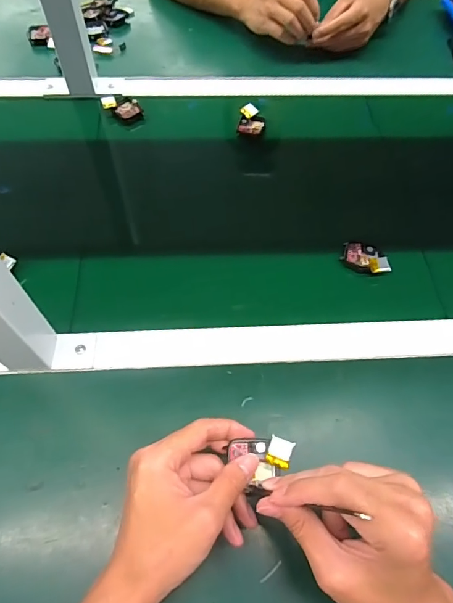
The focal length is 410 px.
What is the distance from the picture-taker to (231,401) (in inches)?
15.75

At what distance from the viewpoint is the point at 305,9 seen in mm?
614

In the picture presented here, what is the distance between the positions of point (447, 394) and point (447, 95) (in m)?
0.503

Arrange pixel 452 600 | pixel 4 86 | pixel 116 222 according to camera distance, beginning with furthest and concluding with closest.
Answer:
1. pixel 116 222
2. pixel 4 86
3. pixel 452 600

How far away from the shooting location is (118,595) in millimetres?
256

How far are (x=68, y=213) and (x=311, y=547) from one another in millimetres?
749

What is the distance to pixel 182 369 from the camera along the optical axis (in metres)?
0.402

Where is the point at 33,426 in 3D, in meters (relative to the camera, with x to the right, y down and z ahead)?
(-0.174, 0.113, 0.368)

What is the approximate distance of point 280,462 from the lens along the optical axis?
32.6cm

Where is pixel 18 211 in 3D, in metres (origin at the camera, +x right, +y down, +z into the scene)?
(-0.386, -0.168, 0.761)

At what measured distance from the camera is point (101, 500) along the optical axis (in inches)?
13.70

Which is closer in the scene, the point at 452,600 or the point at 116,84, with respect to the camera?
the point at 452,600

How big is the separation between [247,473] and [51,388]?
0.197 metres

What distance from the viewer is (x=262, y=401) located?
0.400 meters

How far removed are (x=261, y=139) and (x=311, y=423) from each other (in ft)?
1.332

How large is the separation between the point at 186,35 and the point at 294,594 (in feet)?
2.699

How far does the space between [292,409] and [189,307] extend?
0.188 meters

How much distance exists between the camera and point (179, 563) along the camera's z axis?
0.860 ft

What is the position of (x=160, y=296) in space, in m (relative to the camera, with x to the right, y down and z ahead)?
(-0.081, -0.006, 0.502)

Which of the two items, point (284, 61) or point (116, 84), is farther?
point (284, 61)

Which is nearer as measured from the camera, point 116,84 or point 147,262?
point 147,262

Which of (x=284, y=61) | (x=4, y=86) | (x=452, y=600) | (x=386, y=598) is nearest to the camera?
(x=386, y=598)

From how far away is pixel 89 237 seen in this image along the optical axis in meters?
0.864
